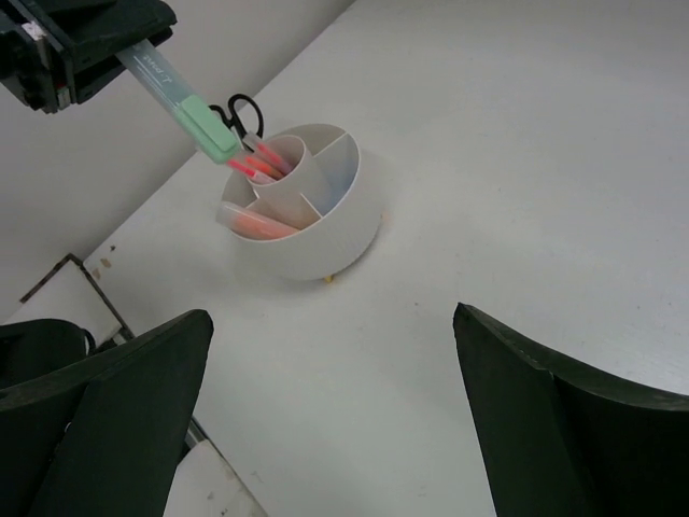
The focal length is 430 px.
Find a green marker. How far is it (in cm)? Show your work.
Location: (144, 61)
Endpoints: (168, 110), (191, 89)
Size in the image = sqrt((191 - 168)^2 + (110 - 89)^2) = 31 px
True size: about 2.1 cm
Distance = focal length * true size / size in the image = 430 * 2.1 / 31 = 29.1 cm
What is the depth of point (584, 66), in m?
0.478
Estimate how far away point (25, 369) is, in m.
0.329
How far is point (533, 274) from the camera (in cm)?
36.9
